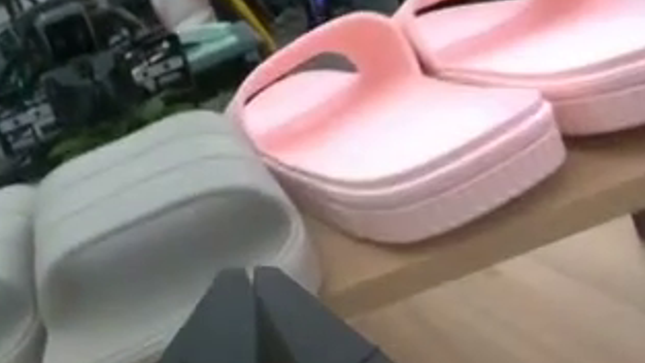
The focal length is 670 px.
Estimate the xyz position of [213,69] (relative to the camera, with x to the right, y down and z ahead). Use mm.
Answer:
(-176, -179, 1052)

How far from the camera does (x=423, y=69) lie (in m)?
0.356

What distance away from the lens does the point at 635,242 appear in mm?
468

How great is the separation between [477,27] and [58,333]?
0.261 m

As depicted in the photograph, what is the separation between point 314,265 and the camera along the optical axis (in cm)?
23.7

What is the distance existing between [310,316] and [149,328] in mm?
144

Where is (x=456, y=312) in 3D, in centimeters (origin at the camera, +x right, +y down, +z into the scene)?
(8.4, 8.5, 46.1)

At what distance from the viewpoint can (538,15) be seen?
362 millimetres

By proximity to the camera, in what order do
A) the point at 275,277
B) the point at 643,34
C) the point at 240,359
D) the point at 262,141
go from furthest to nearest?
the point at 262,141 → the point at 643,34 → the point at 275,277 → the point at 240,359

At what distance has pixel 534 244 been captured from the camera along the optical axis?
24.8 centimetres

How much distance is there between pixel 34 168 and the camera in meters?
0.571

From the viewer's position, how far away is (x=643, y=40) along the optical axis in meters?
0.253

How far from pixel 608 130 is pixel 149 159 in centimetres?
16.8

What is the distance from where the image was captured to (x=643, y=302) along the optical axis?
0.413 meters

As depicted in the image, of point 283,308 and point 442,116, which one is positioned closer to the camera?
point 283,308

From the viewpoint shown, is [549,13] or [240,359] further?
[549,13]

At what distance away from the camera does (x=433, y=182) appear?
238 mm

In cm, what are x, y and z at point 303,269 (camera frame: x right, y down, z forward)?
(-0.7, 3.0, 23.0)

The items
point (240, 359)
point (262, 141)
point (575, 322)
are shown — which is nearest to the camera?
point (240, 359)

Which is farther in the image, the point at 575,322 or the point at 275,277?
the point at 575,322

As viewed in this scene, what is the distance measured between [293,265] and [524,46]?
170 mm

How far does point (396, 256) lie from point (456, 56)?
13.9 cm

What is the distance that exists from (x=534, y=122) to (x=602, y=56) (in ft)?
0.120
